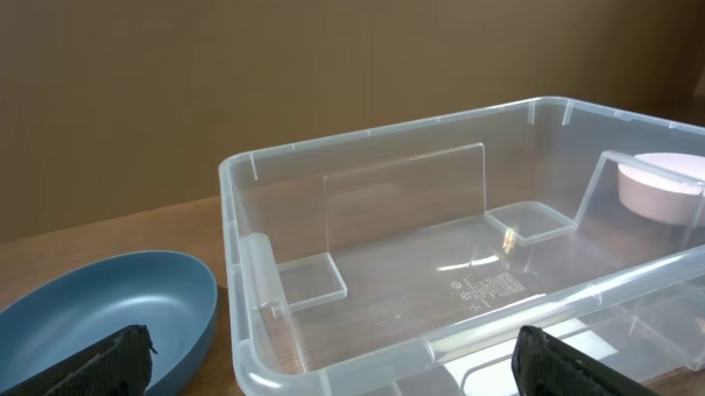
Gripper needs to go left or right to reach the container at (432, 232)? Right
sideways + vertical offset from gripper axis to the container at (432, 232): Right: 4.6 inches and down: 5.9 inches
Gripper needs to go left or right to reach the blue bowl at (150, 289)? Left
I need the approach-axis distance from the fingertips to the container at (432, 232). 12.7 inches
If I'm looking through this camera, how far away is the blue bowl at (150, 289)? 15.3 inches
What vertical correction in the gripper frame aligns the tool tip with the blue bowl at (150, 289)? Down: 6.8 inches
